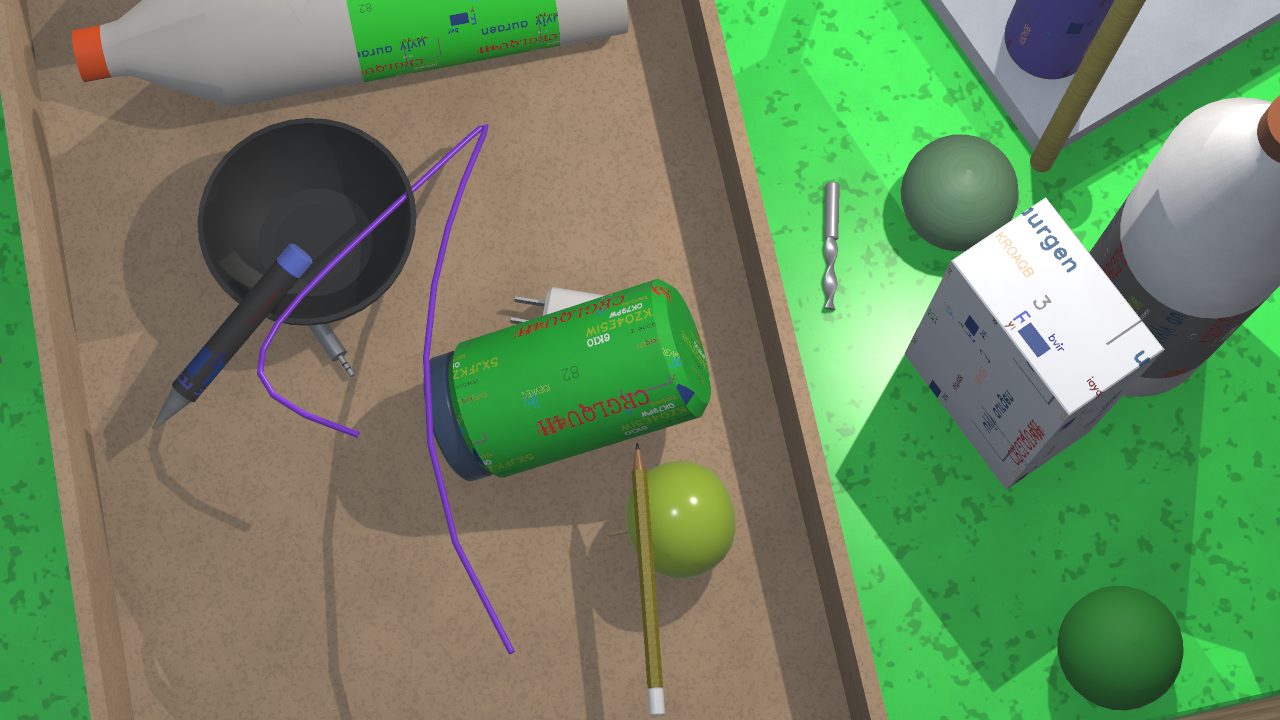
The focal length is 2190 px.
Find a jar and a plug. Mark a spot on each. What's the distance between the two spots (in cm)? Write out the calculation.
Jar: pixel (569, 382), depth ≈ 115.1 cm
Plug: pixel (331, 345), depth ≈ 124.2 cm
Offset across the image ≈ 13.9 cm
Depth offset = 124.2 - 115.1 = 9.1 cm
Total distance = sqrt(offset across the image^2 + depth offset^2) = sqrt(13.9^2 + 9.1^2) = 16.6 cm
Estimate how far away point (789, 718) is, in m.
1.201
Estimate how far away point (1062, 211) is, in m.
1.288
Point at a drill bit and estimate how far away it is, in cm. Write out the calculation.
Position in the image: (831, 240)
Edge pixels: (830, 309), (832, 182)
Apparent size = sqrt((832 - 830)^2 + (309 - 182)^2) = 127 px
Real size ≈ 7.7 cm
Depth = focal length * real size / apparent size = 2190 * 7.7 / 127 = 132.8 cm
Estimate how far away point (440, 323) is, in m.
1.258
